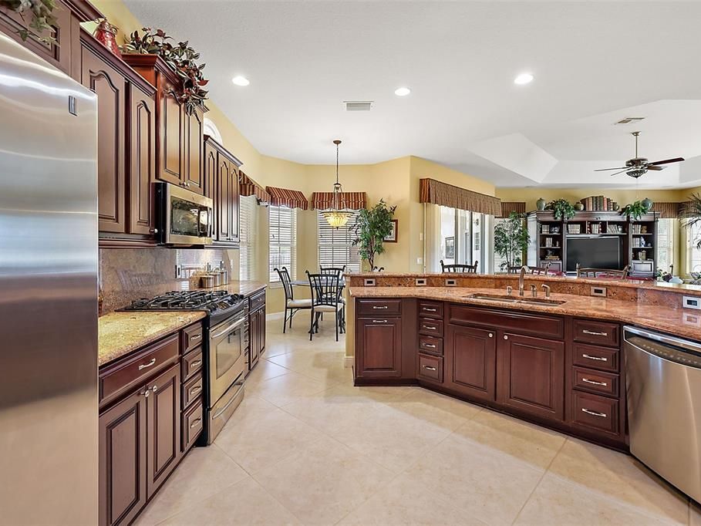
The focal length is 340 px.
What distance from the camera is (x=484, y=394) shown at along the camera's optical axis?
2.95m

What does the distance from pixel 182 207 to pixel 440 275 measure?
9.03 ft

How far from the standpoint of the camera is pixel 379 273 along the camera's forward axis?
3.95 metres

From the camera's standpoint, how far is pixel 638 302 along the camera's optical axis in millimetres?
2829

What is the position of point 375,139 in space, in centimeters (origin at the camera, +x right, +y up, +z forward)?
(40, 196, 545)

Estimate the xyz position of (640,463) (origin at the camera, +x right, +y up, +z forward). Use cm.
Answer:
(187, -129, 220)

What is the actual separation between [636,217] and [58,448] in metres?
11.2

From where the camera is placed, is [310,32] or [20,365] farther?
[310,32]

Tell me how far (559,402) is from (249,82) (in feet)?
13.5

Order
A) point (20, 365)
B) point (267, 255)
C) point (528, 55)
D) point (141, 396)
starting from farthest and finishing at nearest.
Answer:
point (267, 255), point (528, 55), point (141, 396), point (20, 365)

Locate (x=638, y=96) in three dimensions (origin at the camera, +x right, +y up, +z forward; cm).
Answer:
(331, 191, 391)

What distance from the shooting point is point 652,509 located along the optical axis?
1.82 m

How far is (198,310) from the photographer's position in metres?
2.35

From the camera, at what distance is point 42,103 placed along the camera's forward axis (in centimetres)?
99

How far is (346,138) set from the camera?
5405 mm

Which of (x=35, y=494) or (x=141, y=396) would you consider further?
(x=141, y=396)

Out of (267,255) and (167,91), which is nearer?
(167,91)

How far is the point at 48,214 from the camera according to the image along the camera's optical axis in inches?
39.7

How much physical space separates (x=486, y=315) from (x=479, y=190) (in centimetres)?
586

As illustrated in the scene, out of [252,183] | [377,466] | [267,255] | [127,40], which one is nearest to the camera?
[377,466]

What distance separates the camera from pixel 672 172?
8.15 meters

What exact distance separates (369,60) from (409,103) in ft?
3.54

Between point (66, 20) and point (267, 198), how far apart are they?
14.6ft
